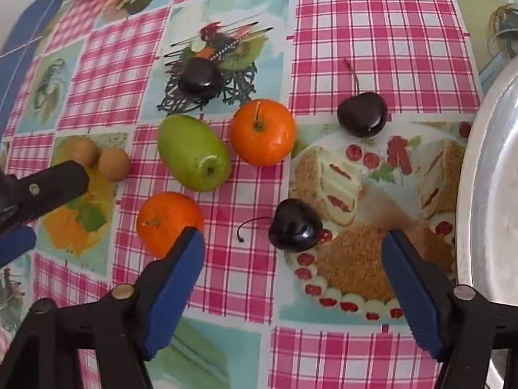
Q1. If fog creeps into the image from the bottom edge, which of the orange @ [263, 126] or the dark cherry @ [296, 226] is swallowed first?
A1. The dark cherry.

Q2. Suppose an object were set at the exact midpoint of the dark cherry @ [296, 226] and the green fruit @ [192, 151]. Would it show up right of the dark cherry @ [296, 226] in the image?
A2. No.

Q3. If you're looking at the green fruit @ [192, 151] in the image and want to look at the dark cherry @ [296, 226] next, which way do you shift your gaze, left or right?
A3. Right.

